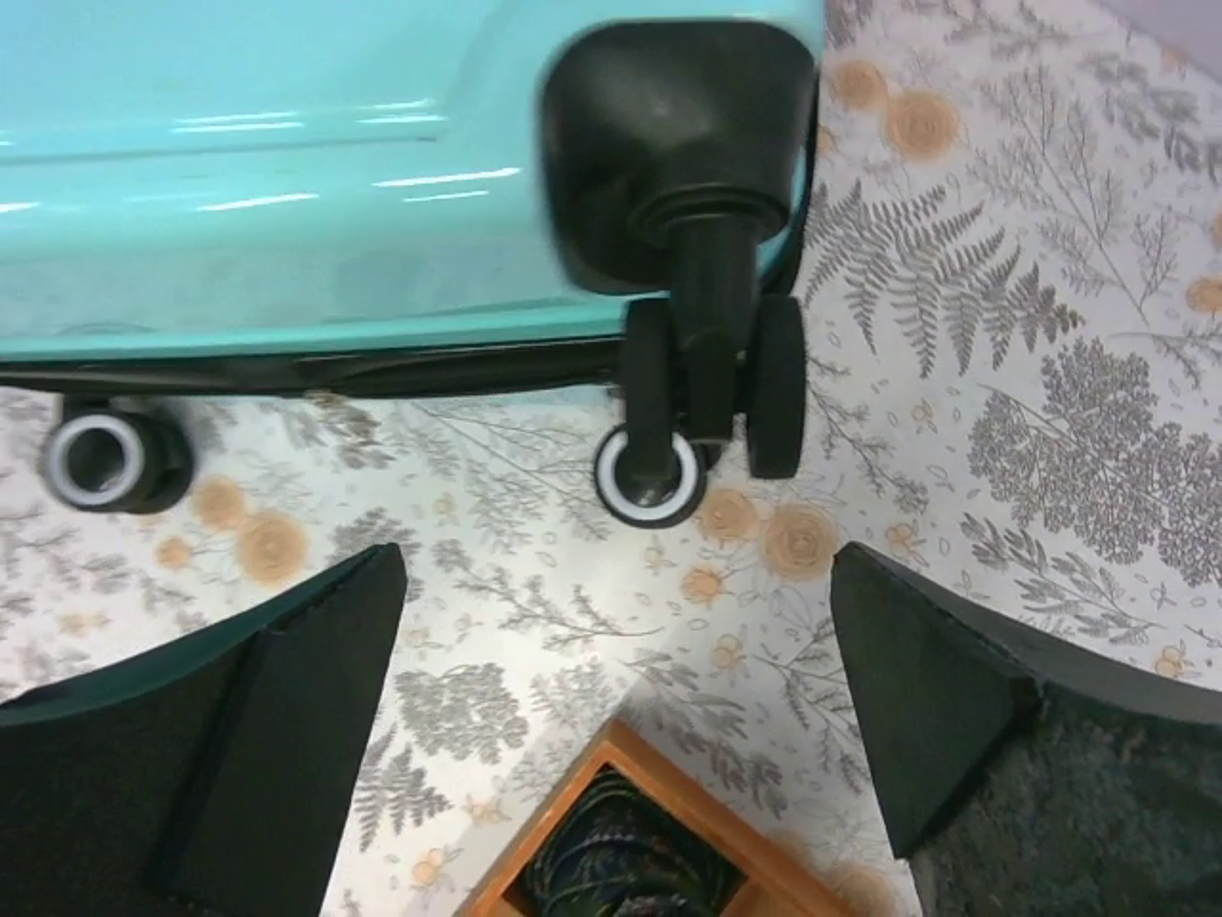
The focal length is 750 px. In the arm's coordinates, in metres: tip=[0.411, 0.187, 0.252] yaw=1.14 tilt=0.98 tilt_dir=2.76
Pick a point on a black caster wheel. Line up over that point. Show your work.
Black caster wheel: pixel (638, 501)
Going straight down, the gripper lands at: (654, 553)
Gap right in the image ~ -0.006 m
Gap up in the image ~ 0.025 m
Image right, in the arm's axes = (cos(yaw), sin(yaw)) = (cos(1.14), sin(1.14)) = (0.418, 0.909)
Image up, in the arm's axes = (-sin(yaw), cos(yaw)) = (-0.909, 0.418)
Move = gap right * image right + gap up * image up = -0.006 * (0.418, 0.909) + 0.025 * (-0.909, 0.418) = (-0.025, 0.005) m
New position = tip + move = (0.411, 0.187) + (-0.025, 0.005) = (0.386, 0.192) m
Distance to move = sqrt((-0.025)**2 + 0.005**2) = 0.025 m
Lined up before moving (within 0.02 m)? 0.025 >= 0.02, so no
